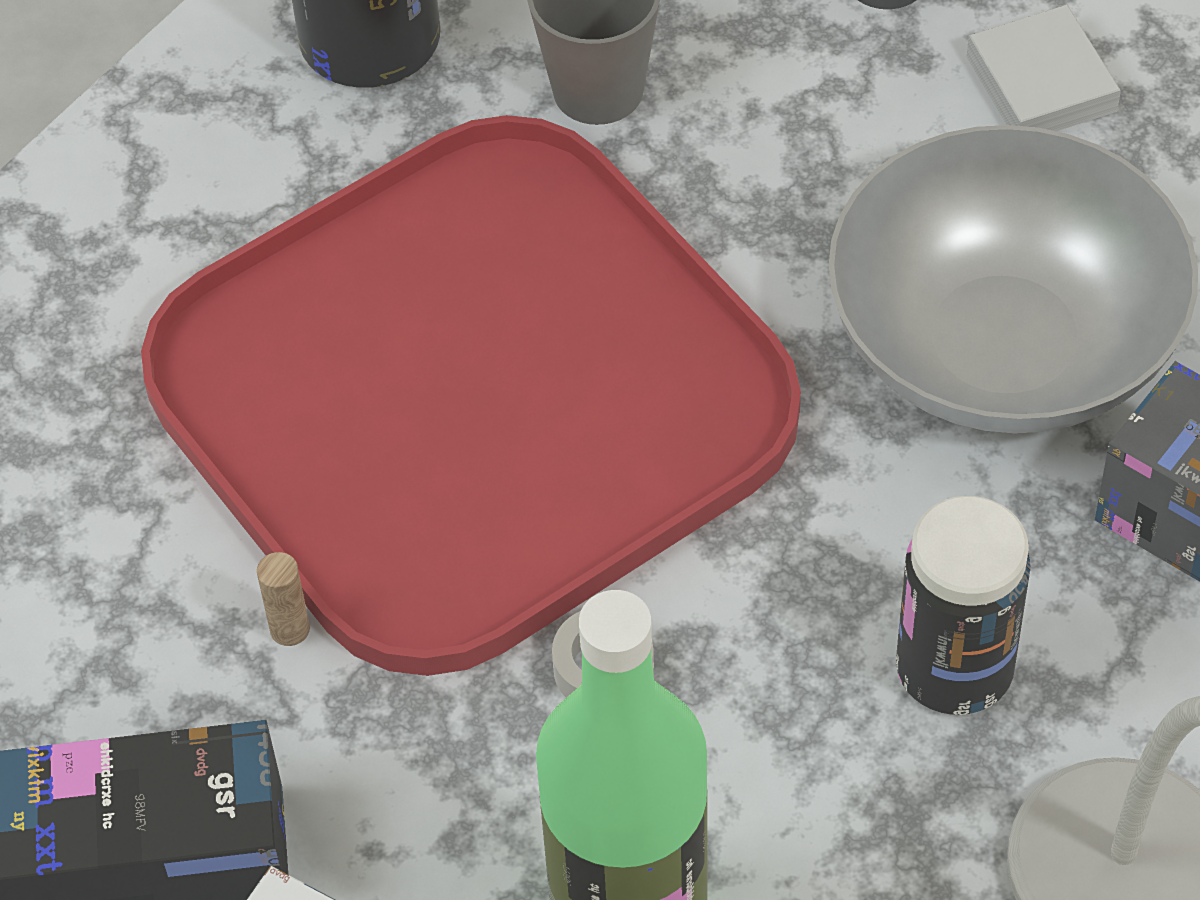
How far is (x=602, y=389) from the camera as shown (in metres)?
1.75

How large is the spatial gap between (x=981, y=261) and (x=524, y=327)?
10.19 inches

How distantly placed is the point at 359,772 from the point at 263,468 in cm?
19.4

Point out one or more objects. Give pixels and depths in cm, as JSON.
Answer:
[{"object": "bowl", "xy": [1012, 277], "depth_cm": 178.5}, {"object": "cup", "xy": [597, 65], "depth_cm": 180.4}]

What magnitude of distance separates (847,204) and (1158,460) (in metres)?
0.23

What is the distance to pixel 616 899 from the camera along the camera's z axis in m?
1.45

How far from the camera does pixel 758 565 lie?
1.69 m

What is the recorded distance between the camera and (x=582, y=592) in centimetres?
167.1

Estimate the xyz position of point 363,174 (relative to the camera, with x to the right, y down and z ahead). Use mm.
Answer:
(-137, -159, 1845)

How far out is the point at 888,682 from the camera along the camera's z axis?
164.7cm

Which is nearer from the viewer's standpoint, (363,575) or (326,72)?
(363,575)

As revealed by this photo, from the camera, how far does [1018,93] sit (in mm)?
1838

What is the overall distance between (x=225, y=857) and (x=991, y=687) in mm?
394

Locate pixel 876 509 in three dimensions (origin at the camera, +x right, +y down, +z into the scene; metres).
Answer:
(0.148, 0.032, 1.707)

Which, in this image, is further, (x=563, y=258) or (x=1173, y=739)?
(x=563, y=258)

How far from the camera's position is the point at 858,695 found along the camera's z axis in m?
1.64

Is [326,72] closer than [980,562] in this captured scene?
No

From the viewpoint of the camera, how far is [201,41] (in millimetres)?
1905
